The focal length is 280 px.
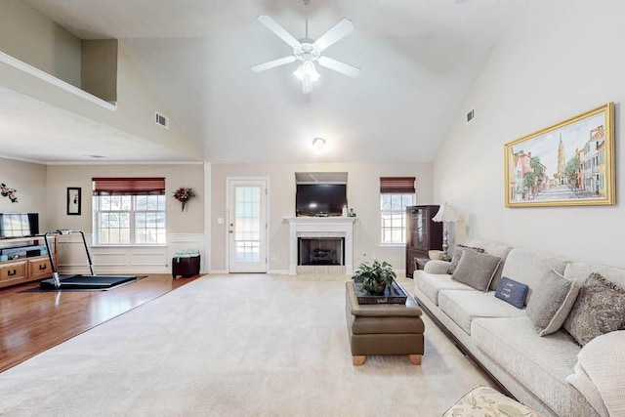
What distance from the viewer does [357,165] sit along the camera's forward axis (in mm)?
6234

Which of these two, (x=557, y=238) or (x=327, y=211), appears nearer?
(x=557, y=238)

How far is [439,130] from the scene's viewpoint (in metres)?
5.40

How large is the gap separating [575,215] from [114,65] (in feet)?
18.6

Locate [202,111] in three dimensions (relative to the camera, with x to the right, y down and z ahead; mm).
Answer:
(-1933, -1701, 5008)

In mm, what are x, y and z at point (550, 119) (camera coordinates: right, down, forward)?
(2484, -928, 2973)

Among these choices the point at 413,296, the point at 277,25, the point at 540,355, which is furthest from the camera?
the point at 413,296

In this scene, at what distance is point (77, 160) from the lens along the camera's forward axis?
609 centimetres

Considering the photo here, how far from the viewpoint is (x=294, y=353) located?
2.75m

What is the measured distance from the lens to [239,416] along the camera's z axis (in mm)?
1905

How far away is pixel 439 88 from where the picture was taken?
15.0ft

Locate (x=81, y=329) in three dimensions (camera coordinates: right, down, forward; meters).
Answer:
(-2.66, 1.39, 3.28)

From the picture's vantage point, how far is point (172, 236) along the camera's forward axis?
20.4ft

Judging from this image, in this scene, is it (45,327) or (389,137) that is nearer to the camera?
(45,327)

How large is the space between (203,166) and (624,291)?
252 inches

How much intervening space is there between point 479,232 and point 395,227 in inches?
80.7

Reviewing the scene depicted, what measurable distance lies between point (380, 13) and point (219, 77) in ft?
8.25

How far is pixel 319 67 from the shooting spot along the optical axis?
425cm

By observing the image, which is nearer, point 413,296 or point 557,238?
point 557,238

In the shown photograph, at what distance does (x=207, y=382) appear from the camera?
7.50ft

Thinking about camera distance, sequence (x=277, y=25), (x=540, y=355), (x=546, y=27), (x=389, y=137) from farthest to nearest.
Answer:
(x=389, y=137)
(x=546, y=27)
(x=277, y=25)
(x=540, y=355)

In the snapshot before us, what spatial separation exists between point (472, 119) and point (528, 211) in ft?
6.37

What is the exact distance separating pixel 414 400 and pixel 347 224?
13.8 feet
